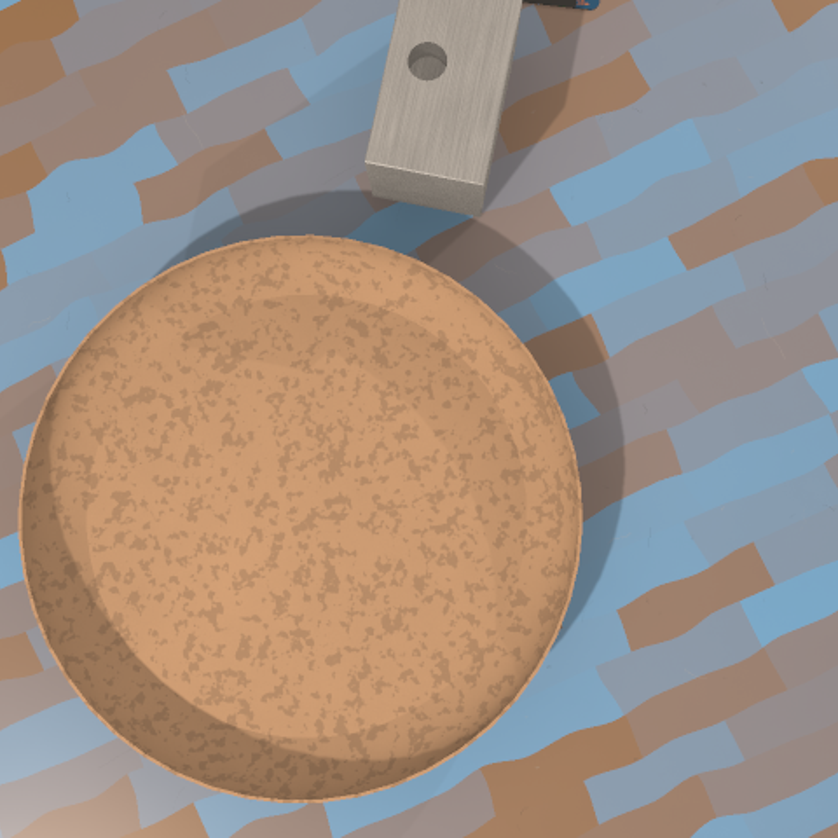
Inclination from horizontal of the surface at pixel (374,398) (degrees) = 0
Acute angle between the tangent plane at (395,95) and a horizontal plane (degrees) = 0
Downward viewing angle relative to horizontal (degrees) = 86
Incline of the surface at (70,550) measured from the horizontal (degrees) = 32
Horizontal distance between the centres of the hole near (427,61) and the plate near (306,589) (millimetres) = 166
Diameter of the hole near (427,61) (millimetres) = 14
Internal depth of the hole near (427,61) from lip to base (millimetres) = 13
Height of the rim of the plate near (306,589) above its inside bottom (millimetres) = 20
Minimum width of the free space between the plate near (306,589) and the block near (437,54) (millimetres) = 24
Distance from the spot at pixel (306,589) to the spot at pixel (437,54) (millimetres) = 203
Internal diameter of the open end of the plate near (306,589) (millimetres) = 203
